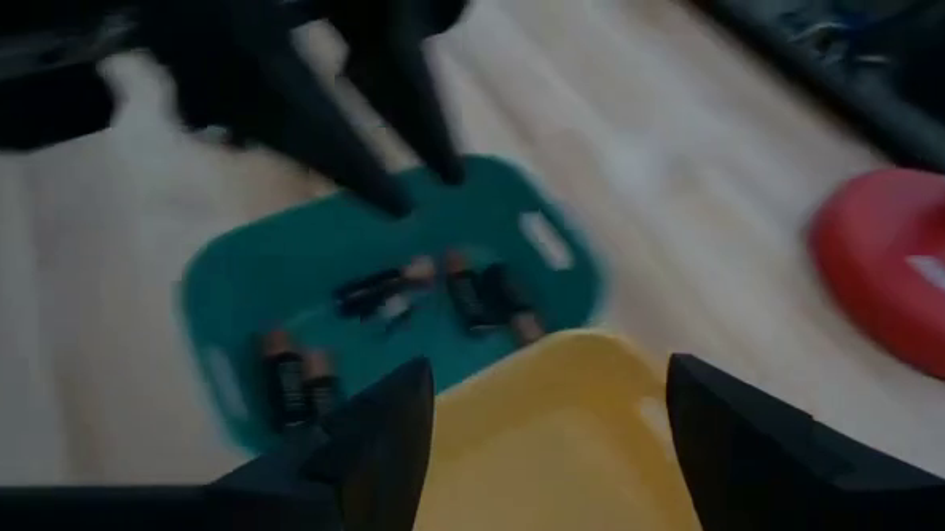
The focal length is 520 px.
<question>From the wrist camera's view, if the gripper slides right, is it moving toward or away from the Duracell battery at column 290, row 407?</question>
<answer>Away from.</answer>
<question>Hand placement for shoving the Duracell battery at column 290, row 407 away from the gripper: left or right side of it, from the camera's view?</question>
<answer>Right.</answer>
